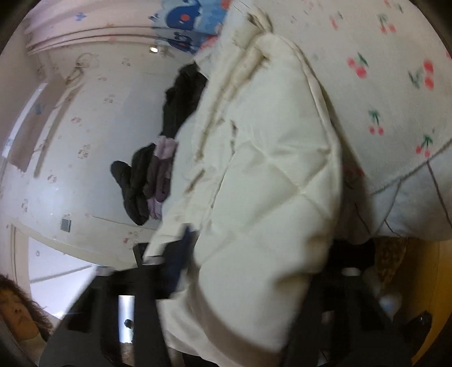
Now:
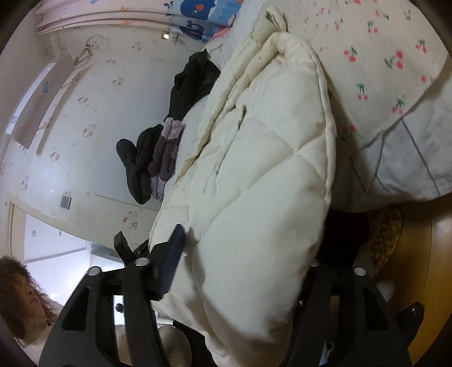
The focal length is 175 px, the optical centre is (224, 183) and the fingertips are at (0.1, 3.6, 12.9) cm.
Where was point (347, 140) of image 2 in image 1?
[351, 186]
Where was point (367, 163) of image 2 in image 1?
[374, 209]
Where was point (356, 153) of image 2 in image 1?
[363, 200]
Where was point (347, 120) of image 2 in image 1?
[353, 160]
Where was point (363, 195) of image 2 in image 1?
[367, 236]
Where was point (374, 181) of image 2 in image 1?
[382, 226]
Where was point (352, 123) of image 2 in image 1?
[359, 165]
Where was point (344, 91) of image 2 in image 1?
[352, 119]
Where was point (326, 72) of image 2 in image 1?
[323, 88]
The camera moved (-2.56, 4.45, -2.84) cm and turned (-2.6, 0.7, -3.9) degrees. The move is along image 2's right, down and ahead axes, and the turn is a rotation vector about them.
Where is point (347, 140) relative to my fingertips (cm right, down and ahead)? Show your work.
Same point in image 1: (351, 186)
Lens distortion: too large to triangulate
Depth by eye ≈ 13.4 cm
Right of the camera ≈ 11.8 cm
Down from the camera ≈ -4.2 cm
Offset = (right, down, depth) - fingertips = (11.8, -4.2, 13.4) - (0.1, 3.6, 12.9) = (11.7, -7.8, 0.5) cm
Would closing now pinch that exact spot? no
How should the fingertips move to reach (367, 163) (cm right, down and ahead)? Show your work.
Same point in image 1: (374, 209)
Lens distortion: too large to triangulate
Depth by eye ≈ 12.9 cm
Right of the camera ≈ 14.1 cm
Down from the camera ≈ -2.1 cm
Offset = (right, down, depth) - fingertips = (14.1, -2.1, 12.9) - (0.1, 3.6, 12.9) = (14.0, -5.7, 0.0) cm
Would closing now pinch that exact spot? no
